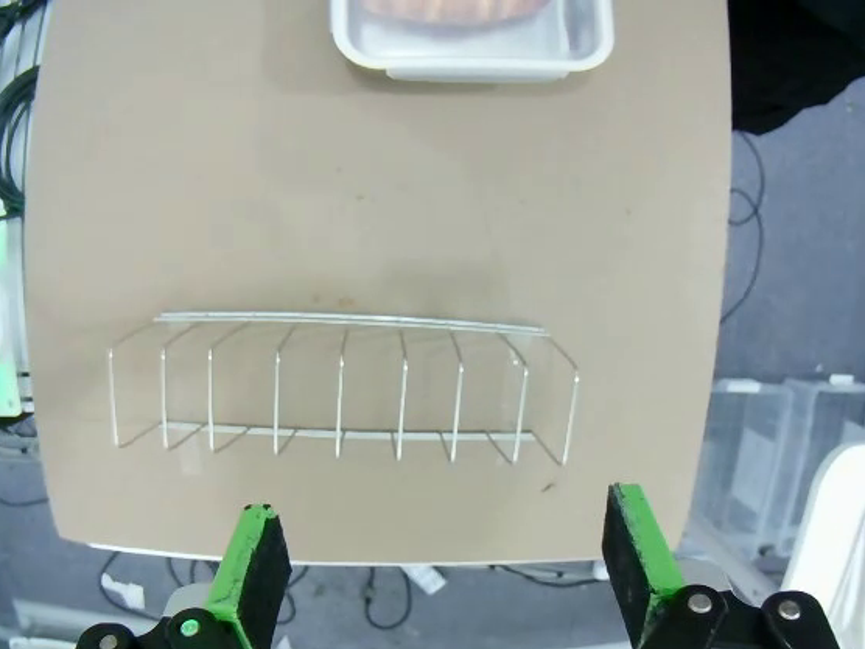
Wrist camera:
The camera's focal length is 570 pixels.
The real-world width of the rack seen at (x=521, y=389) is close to 0.112 m.
